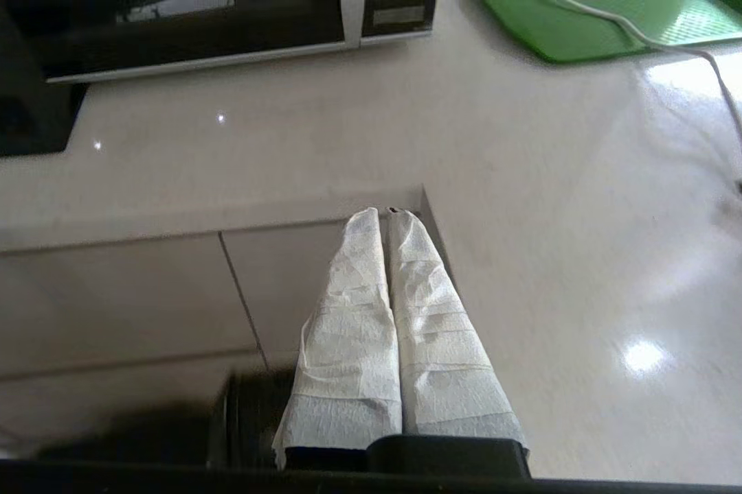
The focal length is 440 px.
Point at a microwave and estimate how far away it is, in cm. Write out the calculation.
Pixel: (97, 40)
Opposite edges: (25, 41), (387, 41)
Span in pixels = 387 − 25 = 362 px
Physical span ≈ 42.3 cm
Depth = focal length × physical span / span in pixels = 440 × 42.3 / 362 = 51.4 cm
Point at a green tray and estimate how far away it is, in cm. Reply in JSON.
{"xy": [570, 36], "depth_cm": 59.5}
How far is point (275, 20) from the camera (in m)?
0.53
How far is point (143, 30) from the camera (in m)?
0.50
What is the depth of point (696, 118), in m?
0.50
